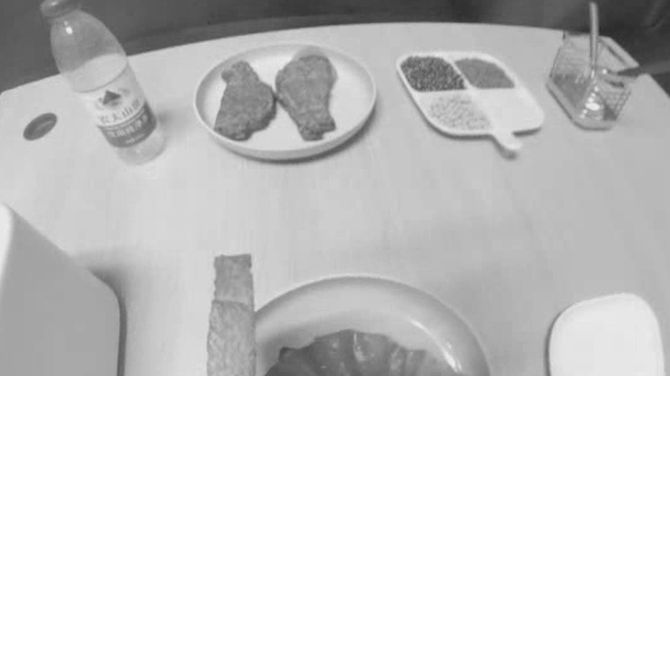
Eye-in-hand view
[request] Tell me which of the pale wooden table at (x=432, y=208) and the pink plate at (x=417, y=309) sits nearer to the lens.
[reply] the pink plate
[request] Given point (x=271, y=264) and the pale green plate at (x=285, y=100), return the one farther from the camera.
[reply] the pale green plate at (x=285, y=100)
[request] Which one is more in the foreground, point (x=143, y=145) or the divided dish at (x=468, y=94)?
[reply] point (x=143, y=145)
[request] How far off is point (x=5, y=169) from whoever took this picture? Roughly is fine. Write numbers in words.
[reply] four hundred thirty-six millimetres
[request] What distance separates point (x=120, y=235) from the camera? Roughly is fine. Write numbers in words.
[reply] three hundred seventy-one millimetres
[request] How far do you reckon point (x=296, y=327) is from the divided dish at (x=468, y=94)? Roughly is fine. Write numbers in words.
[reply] three hundred seventy-two millimetres
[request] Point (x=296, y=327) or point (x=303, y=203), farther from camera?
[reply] point (x=303, y=203)
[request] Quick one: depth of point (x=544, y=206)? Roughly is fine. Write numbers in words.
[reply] four hundred four millimetres
